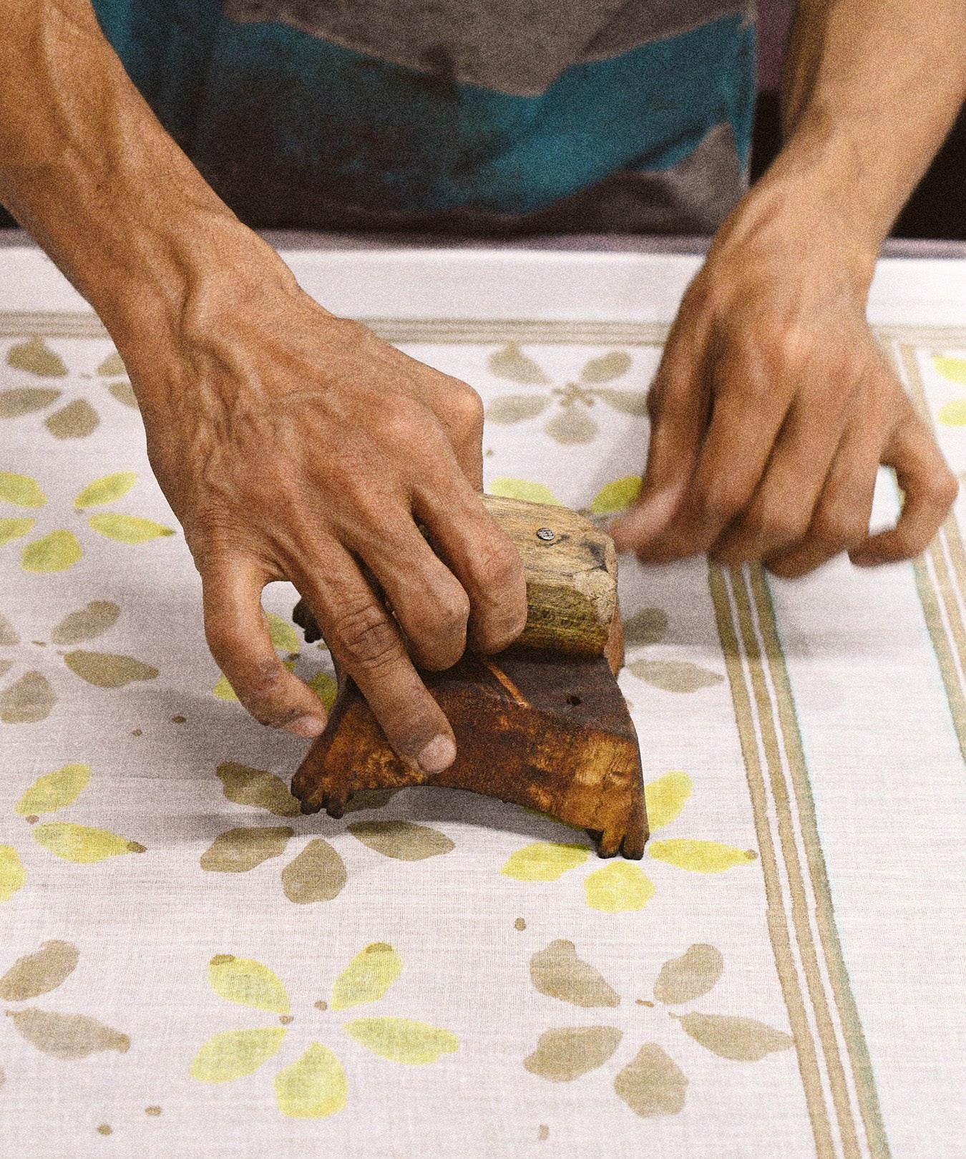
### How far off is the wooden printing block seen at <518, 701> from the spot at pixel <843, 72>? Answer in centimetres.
30.2

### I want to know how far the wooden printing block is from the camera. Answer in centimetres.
58.7

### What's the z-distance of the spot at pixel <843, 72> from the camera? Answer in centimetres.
72.4

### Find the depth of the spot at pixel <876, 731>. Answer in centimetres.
63.7

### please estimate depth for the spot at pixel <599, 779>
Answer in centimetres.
58.9

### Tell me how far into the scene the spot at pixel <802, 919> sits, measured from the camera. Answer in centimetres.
57.8

